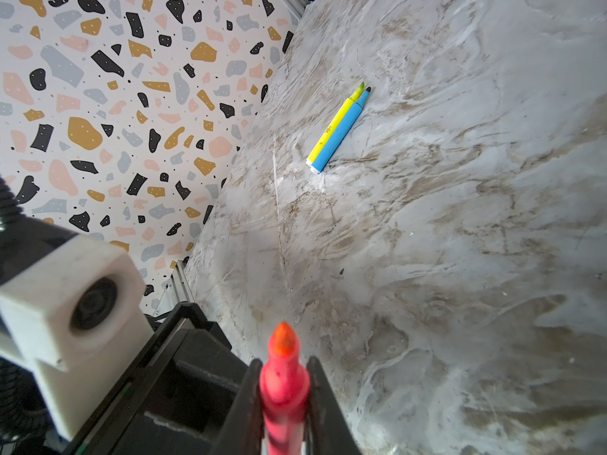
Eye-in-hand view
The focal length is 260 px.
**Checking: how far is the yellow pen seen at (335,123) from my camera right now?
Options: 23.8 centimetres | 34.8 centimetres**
34.8 centimetres

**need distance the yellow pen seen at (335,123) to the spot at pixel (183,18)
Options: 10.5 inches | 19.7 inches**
19.7 inches

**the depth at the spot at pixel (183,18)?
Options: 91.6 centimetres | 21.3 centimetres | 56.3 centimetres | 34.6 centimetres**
56.3 centimetres

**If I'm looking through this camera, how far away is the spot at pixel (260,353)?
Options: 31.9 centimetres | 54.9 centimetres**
31.9 centimetres

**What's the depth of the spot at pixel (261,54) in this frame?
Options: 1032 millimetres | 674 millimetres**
674 millimetres

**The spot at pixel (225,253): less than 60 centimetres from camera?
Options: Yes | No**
Yes

